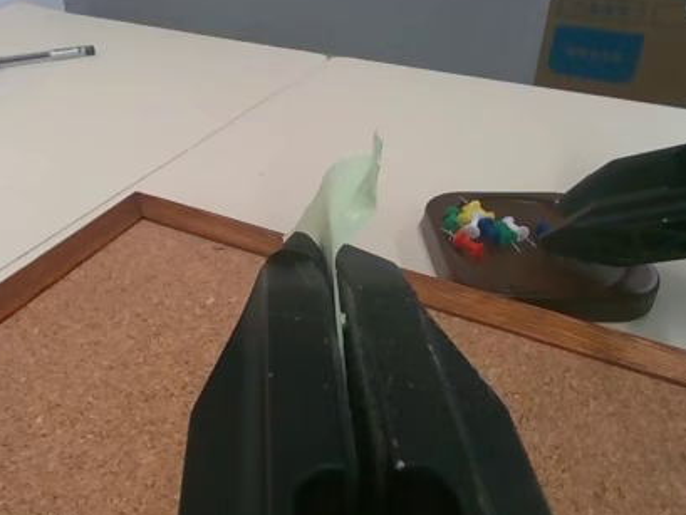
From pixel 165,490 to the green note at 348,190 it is 0.128 m.
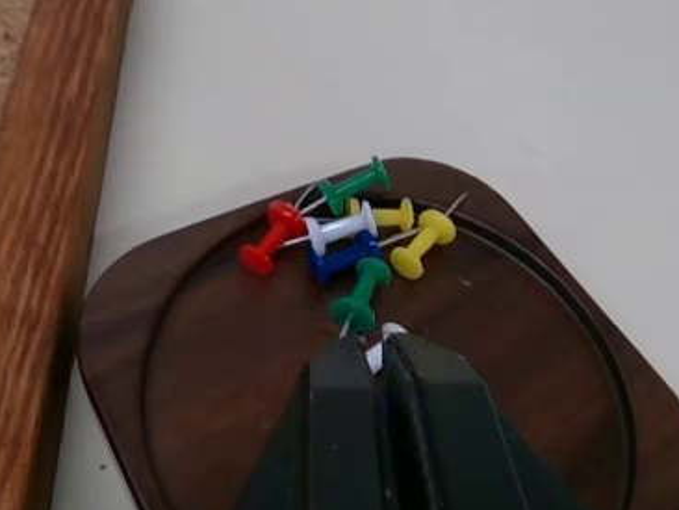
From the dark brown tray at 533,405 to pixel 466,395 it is 0.054 m.
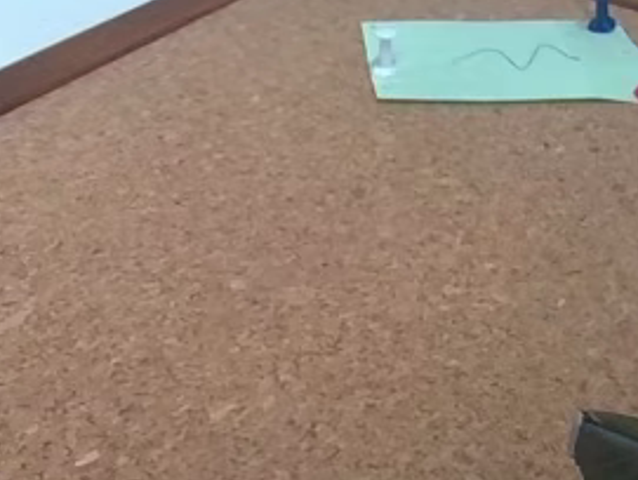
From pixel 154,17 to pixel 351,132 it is 0.092 m.
